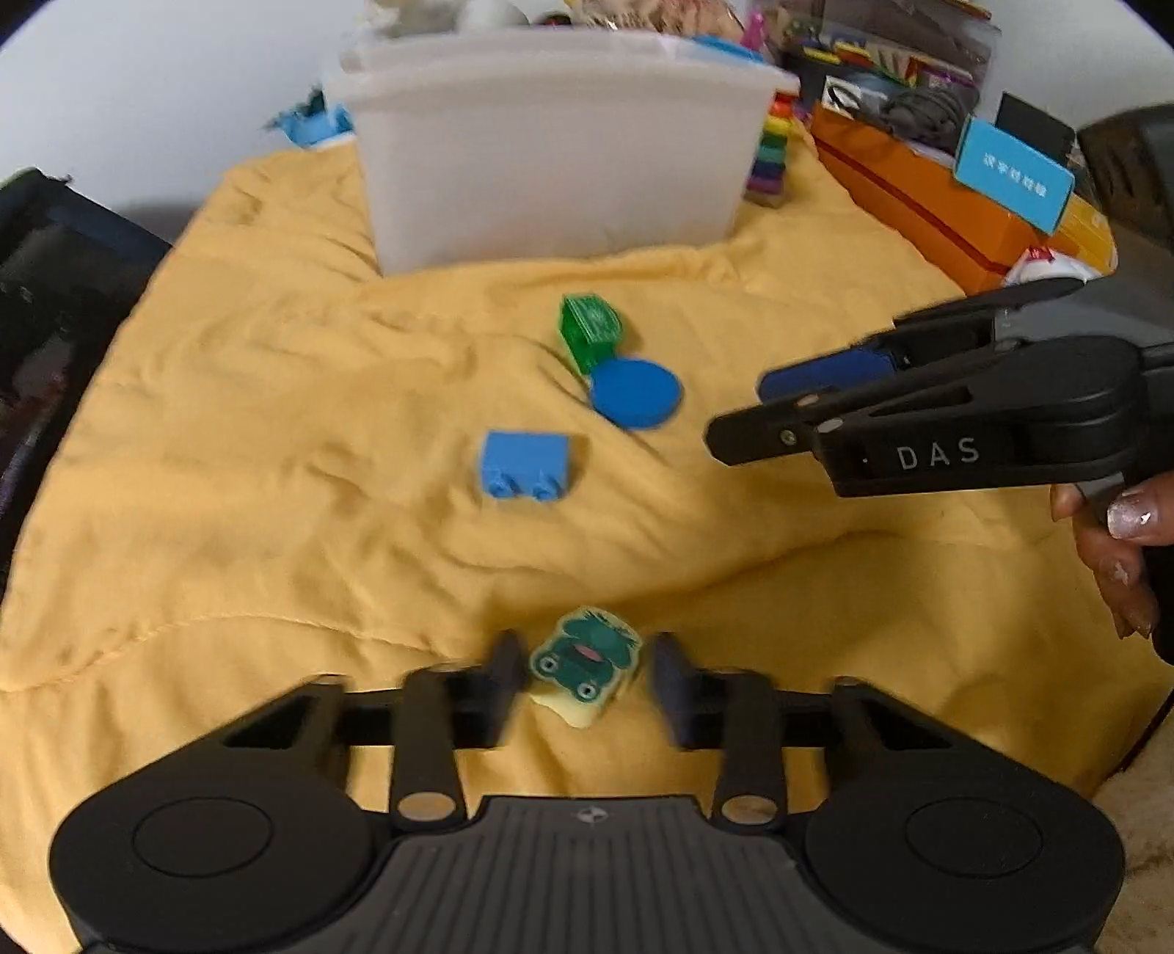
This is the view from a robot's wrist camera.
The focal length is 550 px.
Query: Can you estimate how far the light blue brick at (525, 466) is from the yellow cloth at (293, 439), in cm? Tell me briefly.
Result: That's roughly 9.9 cm.
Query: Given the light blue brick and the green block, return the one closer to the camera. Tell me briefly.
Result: The nearer one is the light blue brick.
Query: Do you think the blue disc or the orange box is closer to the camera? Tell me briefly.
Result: That would be the blue disc.
